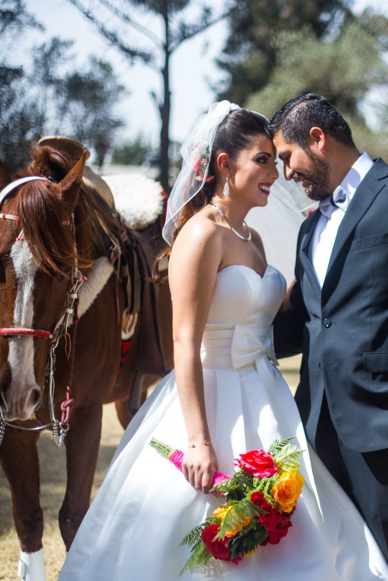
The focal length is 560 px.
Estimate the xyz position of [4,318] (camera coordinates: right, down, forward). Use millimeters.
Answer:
(-720, 107, 2143)

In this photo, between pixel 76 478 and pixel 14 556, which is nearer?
pixel 76 478

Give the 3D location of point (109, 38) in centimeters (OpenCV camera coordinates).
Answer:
(-188, -563, 1256)

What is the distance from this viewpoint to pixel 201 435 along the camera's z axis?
199 cm

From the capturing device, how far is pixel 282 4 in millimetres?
24125

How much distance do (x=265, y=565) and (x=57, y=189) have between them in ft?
5.43

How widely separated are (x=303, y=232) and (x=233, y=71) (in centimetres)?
2485

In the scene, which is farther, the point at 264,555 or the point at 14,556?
the point at 14,556

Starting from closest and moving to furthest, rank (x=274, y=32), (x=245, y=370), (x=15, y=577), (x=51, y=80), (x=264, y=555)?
(x=264, y=555), (x=245, y=370), (x=15, y=577), (x=51, y=80), (x=274, y=32)

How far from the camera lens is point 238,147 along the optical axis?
7.80ft

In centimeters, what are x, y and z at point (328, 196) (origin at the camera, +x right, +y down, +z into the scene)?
(57, -40, 240)

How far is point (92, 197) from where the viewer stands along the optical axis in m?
2.89

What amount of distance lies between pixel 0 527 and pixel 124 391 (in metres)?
1.27

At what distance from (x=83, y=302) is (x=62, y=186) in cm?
59

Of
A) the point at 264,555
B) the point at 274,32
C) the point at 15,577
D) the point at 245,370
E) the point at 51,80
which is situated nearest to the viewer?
the point at 264,555

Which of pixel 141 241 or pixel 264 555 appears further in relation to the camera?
pixel 141 241

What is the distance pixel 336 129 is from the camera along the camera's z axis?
2.34 metres

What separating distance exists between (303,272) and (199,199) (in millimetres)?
554

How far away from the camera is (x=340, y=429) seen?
2154 mm

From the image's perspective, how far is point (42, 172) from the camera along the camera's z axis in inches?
102

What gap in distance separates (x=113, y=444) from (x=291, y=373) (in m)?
4.06

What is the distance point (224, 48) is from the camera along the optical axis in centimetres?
2577

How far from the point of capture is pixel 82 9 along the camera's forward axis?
11914mm
